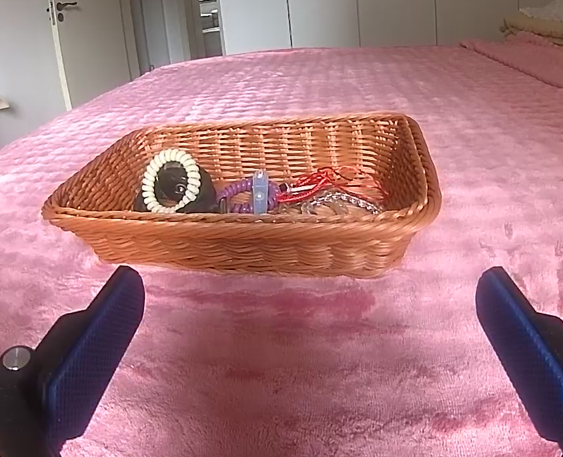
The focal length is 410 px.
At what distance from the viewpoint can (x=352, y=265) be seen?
0.258m

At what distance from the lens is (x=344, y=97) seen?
667 mm

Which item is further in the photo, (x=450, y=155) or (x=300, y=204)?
(x=450, y=155)

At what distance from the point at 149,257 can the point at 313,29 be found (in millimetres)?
1915

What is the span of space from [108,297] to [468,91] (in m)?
0.721

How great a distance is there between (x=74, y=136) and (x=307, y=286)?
1.893ft

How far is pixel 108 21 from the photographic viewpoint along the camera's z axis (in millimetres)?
2387

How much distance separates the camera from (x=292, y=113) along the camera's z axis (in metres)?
0.612

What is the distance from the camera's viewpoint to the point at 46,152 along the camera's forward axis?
59.3 centimetres

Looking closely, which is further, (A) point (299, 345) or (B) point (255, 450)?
(A) point (299, 345)

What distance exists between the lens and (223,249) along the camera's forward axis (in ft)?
0.868

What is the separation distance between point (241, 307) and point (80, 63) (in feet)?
8.032

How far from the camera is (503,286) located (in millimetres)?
93

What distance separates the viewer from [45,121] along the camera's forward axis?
6.400 feet

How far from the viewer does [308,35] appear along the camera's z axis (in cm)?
191.5

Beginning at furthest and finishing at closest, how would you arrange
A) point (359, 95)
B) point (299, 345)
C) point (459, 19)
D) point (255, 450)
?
point (459, 19) > point (359, 95) > point (299, 345) > point (255, 450)

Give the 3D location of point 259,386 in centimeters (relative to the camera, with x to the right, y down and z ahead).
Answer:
(-1.2, 8.2, 20.1)

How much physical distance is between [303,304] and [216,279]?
2.62 inches

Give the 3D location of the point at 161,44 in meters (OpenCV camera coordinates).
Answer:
(-1.212, -1.750, 3.616)

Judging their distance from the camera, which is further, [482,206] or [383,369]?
[482,206]

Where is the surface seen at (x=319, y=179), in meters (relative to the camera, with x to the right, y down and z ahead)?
(0.030, -0.038, 0.316)

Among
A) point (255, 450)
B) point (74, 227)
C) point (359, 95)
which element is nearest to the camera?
point (255, 450)

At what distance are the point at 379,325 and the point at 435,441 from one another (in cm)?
8.3
